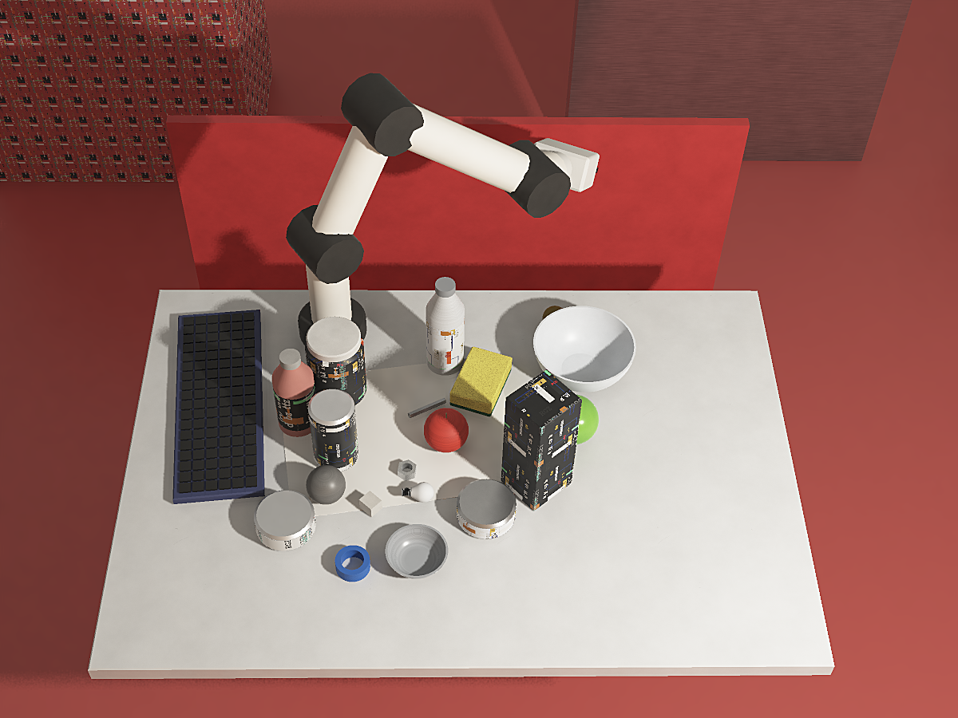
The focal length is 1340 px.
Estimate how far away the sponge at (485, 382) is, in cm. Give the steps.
Physical size ~ 7.1 cm
Edge pixels: (460, 372), (501, 390)
Apparent size = sqrt((501 - 460)**2 + (390 - 372)**2) = 45 px
Distance = focal length * physical size / apparent size = 1340 * 7.1 / 45 = 211.4 cm
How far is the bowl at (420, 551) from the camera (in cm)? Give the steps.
Physical size ~ 8.6 cm
Edge pixels: (385, 551), (447, 551)
Apparent size = 447 - 385 = 62 px
Distance = focal length * physical size / apparent size = 1340 * 8.6 / 62 = 185.9 cm
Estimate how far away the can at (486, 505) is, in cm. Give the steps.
Physical size ~ 8.8 cm
Edge pixels: (486, 479), (486, 538)
Apparent size = 538 - 479 = 59 px
Distance = focal length * physical size / apparent size = 1340 * 8.8 / 59 = 199.9 cm
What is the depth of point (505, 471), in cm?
193.2
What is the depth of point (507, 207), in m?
2.463
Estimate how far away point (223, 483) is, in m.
1.930
